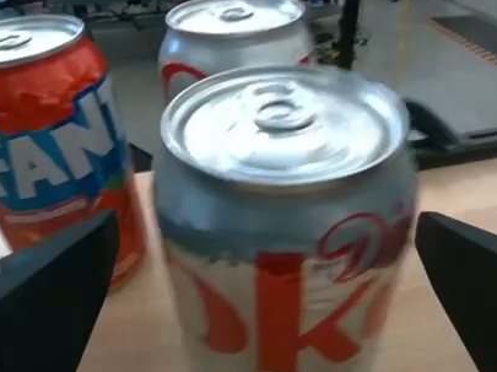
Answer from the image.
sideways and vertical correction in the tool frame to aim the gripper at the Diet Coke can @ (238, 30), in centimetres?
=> The alignment correction needed for the Diet Coke can @ (238, 30) in the gripper's frame is 0.8 cm left and 5.0 cm up.
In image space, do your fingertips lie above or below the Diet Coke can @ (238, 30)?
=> In the photo, the fingertips are below the Diet Coke can @ (238, 30).
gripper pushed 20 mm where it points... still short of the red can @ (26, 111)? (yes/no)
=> Yes.
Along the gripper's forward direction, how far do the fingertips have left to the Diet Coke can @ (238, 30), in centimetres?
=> Counting only the direction the gripper points, the Diet Coke can @ (238, 30) is ahead of the jaw tips by 5.4 cm.
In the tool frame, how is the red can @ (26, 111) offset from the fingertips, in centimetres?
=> In the end effector's own frame, reaching the red can @ (26, 111) takes a move of 8.2 cm left, 2.4 cm up and 3.8 cm forward.
